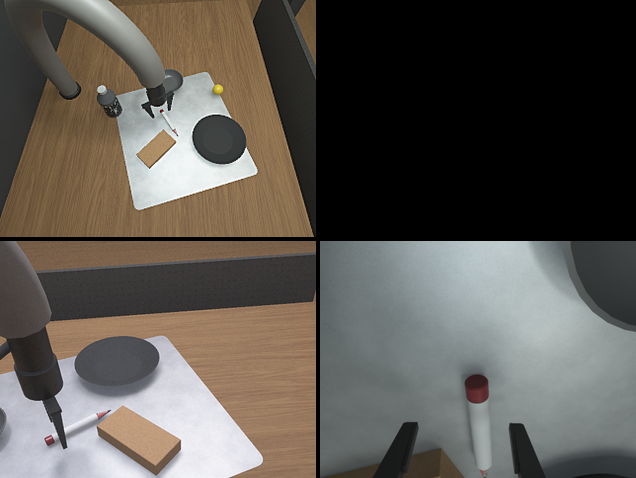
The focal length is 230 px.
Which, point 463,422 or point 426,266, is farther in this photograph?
point 463,422

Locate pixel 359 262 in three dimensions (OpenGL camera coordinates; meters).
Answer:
(-0.057, 0.047, -0.109)

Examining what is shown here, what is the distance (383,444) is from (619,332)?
0.200 m

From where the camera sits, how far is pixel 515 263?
0.373 ft

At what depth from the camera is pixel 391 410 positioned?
171 millimetres

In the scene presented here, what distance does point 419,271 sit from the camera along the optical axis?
0.113 meters

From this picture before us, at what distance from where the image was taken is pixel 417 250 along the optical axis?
108 mm

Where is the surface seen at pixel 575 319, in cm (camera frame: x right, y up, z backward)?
(5.7, 2.4, -13.4)

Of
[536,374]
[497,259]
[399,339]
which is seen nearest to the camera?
[497,259]

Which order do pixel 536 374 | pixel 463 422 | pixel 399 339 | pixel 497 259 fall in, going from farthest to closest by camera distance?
1. pixel 463 422
2. pixel 536 374
3. pixel 399 339
4. pixel 497 259

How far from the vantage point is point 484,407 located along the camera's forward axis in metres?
0.154

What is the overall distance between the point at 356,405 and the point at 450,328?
9.5cm

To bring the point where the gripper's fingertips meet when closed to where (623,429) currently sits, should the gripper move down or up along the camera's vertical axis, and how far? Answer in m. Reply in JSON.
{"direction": "down", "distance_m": 0.019}

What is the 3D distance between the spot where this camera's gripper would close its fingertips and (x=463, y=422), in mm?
38

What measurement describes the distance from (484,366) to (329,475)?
19.7cm

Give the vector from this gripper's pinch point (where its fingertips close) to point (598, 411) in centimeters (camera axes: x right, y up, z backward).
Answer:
(10.8, 0.1, -3.8)

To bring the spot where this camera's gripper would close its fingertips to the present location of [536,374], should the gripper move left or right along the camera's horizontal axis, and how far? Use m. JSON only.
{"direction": "right", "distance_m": 0.050}

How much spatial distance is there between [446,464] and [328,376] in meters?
0.120

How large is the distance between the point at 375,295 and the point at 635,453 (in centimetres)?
27.0

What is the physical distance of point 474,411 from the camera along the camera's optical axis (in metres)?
0.155

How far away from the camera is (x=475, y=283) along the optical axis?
118mm

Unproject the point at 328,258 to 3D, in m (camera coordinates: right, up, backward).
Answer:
(-0.070, 0.048, -0.107)

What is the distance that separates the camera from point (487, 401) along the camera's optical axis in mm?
154

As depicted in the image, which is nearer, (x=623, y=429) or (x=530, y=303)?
(x=530, y=303)

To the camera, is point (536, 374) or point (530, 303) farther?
point (536, 374)

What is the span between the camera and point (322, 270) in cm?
11.0

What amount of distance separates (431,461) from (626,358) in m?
0.170
